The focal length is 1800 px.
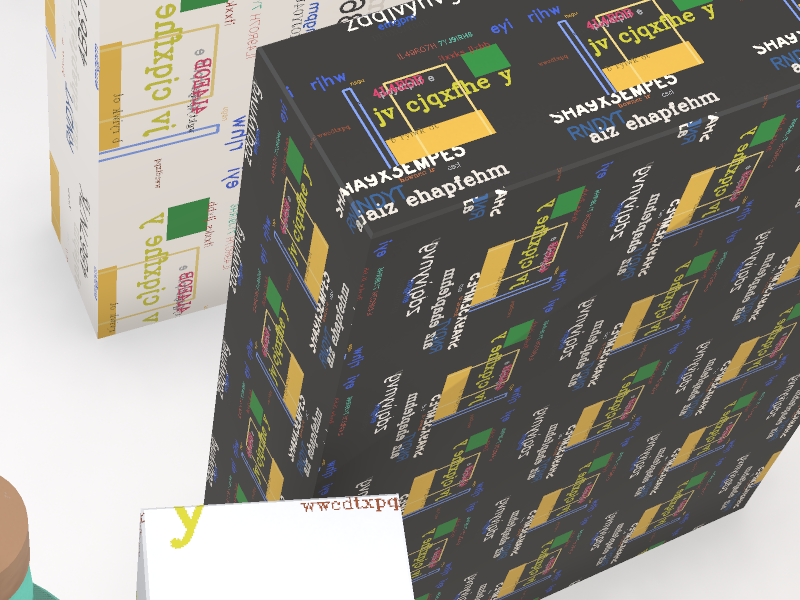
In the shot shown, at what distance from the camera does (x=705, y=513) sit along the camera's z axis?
67.9 cm

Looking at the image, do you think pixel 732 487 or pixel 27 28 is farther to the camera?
pixel 27 28

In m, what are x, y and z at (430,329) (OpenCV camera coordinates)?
(0.007, 0.007, 0.429)

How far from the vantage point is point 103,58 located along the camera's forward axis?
1.841 ft

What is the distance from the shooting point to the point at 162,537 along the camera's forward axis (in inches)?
16.99

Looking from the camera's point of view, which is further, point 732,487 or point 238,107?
point 732,487

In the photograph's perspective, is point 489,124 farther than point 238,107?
No

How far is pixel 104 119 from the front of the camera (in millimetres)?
587

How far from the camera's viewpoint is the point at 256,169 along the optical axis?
43.1 cm

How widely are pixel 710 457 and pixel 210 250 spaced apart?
20.1cm

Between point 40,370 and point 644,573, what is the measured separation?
0.242 metres

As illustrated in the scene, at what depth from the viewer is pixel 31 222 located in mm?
725

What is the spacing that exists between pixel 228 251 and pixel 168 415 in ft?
0.219

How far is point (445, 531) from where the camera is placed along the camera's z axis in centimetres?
55.2

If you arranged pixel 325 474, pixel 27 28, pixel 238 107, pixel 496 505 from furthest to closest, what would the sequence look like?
pixel 27 28
pixel 238 107
pixel 496 505
pixel 325 474

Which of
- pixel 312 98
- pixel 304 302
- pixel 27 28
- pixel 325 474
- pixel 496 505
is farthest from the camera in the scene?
pixel 27 28

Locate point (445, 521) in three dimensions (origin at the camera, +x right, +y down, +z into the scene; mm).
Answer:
(14, 67, 545)

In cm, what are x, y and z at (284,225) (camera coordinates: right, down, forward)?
(-2.7, -1.8, 42.6)

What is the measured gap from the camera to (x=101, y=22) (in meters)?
0.547

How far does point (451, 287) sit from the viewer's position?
0.416 m

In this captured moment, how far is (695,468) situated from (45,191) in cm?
28.9

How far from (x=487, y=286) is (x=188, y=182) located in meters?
0.235

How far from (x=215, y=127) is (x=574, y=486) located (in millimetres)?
173
